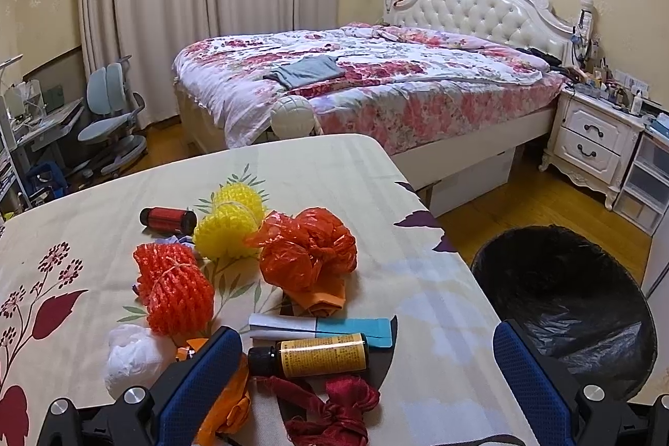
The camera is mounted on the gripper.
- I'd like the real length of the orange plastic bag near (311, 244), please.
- I'd put the orange plastic bag near (311, 244) at 6.6 cm.
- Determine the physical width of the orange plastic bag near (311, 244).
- Roughly 4.5 cm.
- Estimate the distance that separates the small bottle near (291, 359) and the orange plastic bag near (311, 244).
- 7.7 cm
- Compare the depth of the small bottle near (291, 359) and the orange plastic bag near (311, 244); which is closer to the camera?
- Should be the small bottle.
